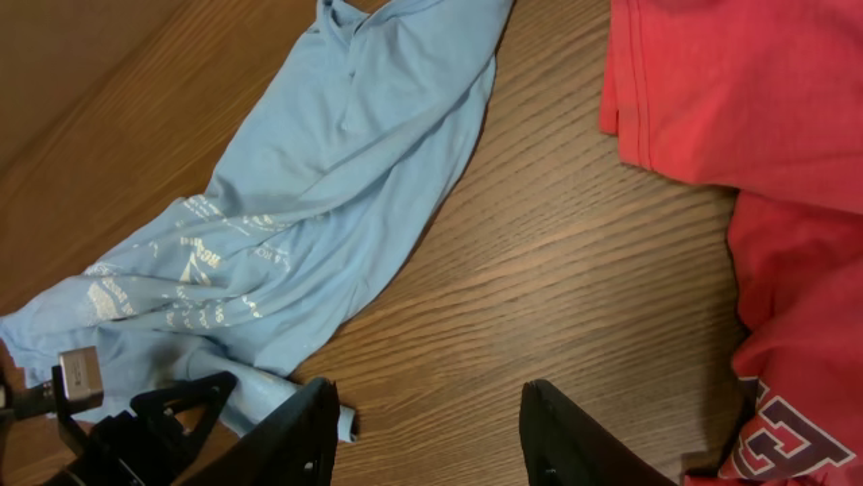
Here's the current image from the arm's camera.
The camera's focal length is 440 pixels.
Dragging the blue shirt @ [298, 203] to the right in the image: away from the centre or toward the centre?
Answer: toward the centre
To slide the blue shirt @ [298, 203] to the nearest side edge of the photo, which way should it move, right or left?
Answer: left
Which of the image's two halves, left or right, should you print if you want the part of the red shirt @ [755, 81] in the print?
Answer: right
